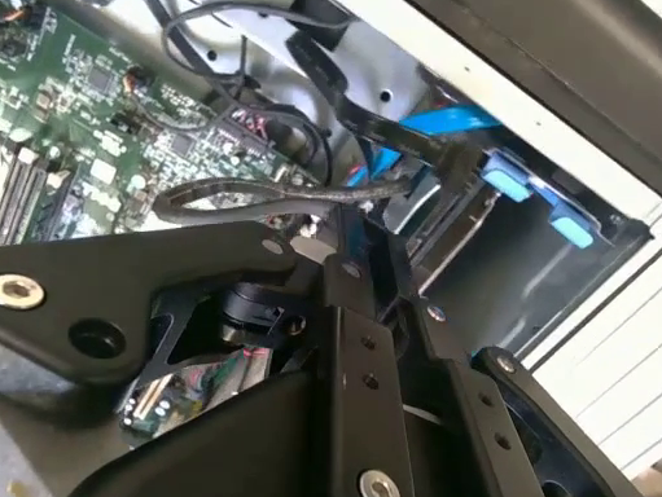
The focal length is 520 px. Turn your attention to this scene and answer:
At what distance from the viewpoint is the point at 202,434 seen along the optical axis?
6.9 cm

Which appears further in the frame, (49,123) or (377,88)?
(49,123)

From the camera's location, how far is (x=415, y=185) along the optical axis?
0.680 ft

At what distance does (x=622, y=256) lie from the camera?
0.584 feet

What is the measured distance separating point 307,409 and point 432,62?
0.110 metres

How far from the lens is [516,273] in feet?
0.786

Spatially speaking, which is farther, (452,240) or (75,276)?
(452,240)

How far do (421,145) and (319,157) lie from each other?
0.622 feet

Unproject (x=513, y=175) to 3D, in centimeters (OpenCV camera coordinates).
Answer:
(6.2, -2.5, 17.4)

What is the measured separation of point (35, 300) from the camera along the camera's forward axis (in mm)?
70

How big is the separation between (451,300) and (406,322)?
0.532 feet

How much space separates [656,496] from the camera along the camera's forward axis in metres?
0.634

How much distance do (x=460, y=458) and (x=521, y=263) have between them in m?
0.173

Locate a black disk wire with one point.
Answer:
[320,193]

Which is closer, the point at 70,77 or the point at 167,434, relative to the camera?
the point at 167,434

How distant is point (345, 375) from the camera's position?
0.081 meters

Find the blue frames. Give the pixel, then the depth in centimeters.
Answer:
(503, 183), 17.3 centimeters

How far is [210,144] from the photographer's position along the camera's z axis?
32.0 cm

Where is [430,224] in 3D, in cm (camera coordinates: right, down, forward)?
(3.7, -0.9, 19.2)
